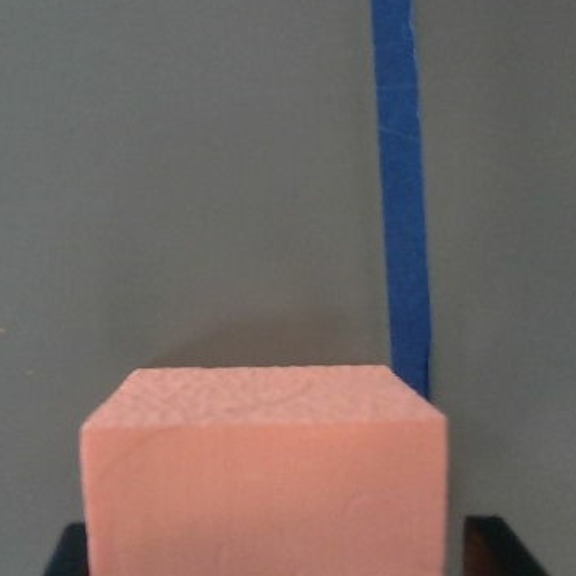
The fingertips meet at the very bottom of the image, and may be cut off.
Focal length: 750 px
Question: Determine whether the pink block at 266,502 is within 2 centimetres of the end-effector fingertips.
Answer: no

